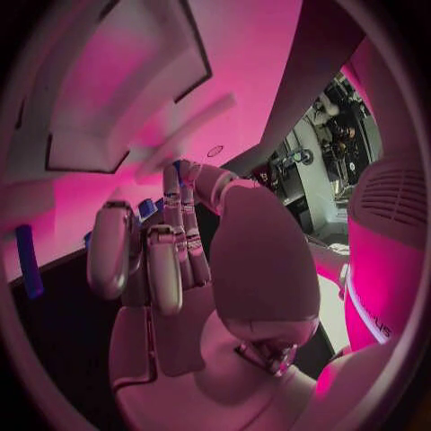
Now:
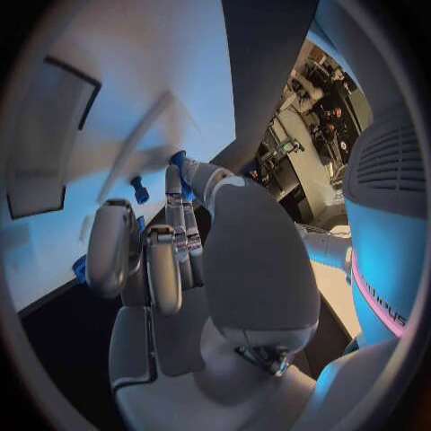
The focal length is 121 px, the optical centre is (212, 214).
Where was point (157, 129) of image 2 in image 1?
[209, 119]
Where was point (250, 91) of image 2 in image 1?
[284, 104]
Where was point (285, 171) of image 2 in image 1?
[291, 179]
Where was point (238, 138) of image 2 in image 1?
[260, 142]
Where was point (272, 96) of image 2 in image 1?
[298, 111]
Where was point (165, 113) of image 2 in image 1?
[221, 107]
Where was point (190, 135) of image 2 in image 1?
[229, 131]
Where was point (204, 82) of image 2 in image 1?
[256, 89]
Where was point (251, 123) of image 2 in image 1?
[275, 130]
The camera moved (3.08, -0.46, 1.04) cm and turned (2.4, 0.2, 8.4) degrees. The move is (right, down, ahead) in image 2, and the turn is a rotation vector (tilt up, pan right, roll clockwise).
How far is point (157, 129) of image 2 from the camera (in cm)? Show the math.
In image 1: (209, 119)
Lens distortion: too large to triangulate
Estimated depth: about 7.9 cm
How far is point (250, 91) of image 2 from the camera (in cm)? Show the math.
In image 1: (284, 104)
Lens distortion: too large to triangulate
Estimated depth: about 11.5 cm
